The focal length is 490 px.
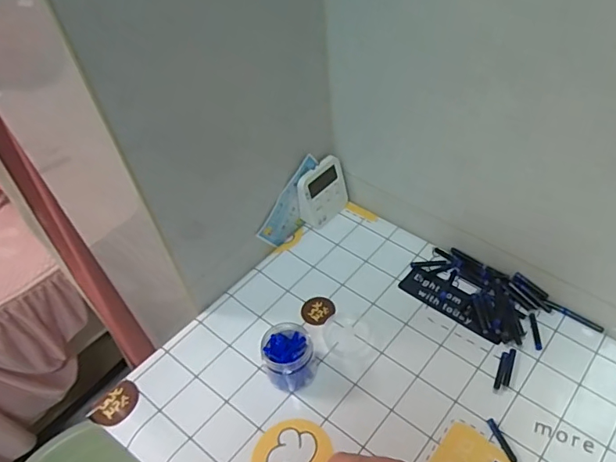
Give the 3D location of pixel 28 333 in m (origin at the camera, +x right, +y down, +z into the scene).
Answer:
(-0.517, 0.196, 0.966)

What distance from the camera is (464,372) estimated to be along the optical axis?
1.655 ft

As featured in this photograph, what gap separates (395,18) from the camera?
0.513 metres

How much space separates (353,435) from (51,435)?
0.894 m

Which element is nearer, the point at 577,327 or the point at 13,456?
the point at 577,327

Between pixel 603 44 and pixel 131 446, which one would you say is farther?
pixel 131 446

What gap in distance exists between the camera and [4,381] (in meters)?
0.973

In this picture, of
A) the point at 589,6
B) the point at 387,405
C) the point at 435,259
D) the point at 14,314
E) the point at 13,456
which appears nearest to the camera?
the point at 589,6

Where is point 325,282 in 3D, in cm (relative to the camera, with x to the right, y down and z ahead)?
(2.4, 6.6, 60.9)

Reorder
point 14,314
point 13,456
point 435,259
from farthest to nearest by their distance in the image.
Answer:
point 13,456 > point 14,314 > point 435,259

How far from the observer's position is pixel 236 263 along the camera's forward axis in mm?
608

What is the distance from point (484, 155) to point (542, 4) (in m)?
0.166

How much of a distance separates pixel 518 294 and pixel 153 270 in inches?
30.25

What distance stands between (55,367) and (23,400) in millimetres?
84

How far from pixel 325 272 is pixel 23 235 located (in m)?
0.744

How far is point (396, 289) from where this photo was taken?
0.593m

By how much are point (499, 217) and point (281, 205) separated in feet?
0.896

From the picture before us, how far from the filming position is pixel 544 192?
1.653ft

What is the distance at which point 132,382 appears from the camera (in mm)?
530

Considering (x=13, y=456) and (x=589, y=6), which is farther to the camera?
(x=13, y=456)

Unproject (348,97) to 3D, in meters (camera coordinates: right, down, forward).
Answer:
(0.052, -0.161, 0.607)

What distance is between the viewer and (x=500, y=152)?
0.525 metres

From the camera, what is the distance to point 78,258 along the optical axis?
34.39 inches
